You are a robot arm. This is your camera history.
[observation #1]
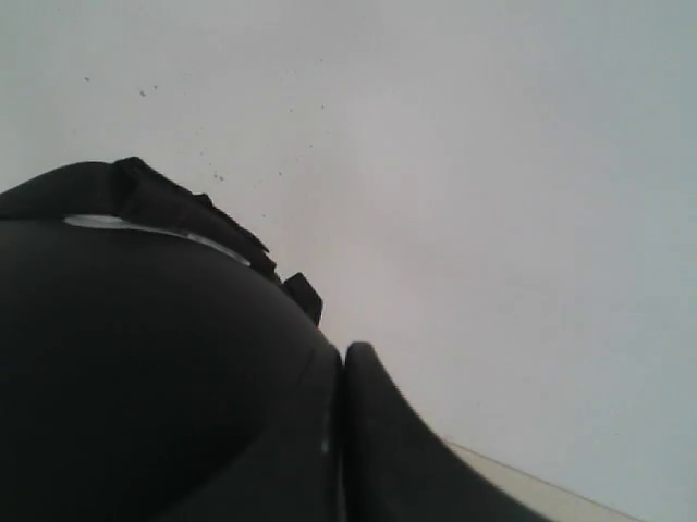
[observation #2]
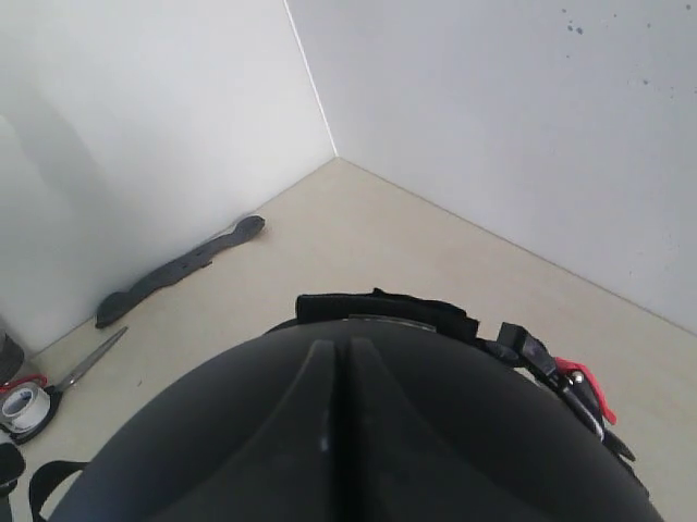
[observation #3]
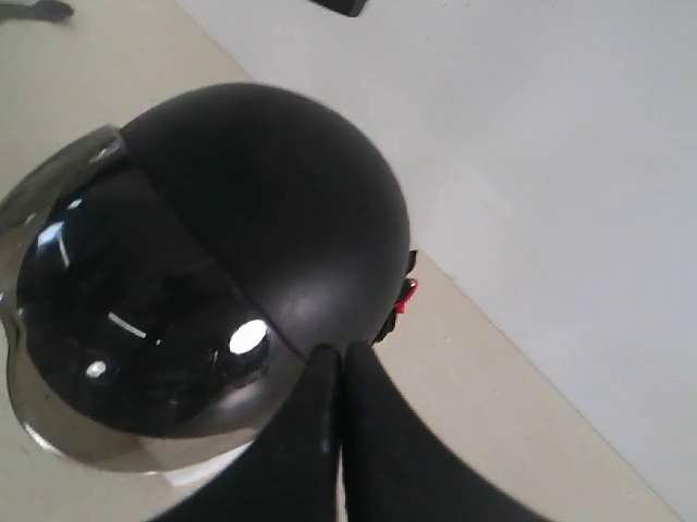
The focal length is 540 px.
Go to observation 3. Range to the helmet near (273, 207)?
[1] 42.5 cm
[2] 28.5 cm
2
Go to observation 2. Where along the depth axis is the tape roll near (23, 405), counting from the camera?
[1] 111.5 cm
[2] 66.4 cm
2
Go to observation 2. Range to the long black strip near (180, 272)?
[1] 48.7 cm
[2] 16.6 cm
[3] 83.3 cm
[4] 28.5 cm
3
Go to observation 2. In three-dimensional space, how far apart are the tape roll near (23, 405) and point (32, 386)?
2.4 cm
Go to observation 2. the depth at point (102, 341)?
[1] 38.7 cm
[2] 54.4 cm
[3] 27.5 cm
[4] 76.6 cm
4
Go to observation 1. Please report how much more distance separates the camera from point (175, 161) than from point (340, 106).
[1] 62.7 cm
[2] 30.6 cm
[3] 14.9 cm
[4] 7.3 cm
3
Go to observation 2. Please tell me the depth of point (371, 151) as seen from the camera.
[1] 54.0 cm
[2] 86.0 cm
2
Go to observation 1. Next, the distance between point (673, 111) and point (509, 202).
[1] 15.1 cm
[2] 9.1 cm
1
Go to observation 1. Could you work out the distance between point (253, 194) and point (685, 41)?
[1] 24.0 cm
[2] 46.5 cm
2
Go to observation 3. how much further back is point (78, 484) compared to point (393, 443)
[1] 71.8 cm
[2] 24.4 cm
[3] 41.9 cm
3
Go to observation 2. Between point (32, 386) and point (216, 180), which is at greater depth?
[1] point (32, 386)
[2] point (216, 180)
2
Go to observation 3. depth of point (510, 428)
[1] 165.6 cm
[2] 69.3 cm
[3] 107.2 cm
2
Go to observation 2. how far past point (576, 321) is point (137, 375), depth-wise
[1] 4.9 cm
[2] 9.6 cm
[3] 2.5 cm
2
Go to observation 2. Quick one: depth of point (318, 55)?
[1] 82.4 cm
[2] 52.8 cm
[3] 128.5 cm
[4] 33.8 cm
1
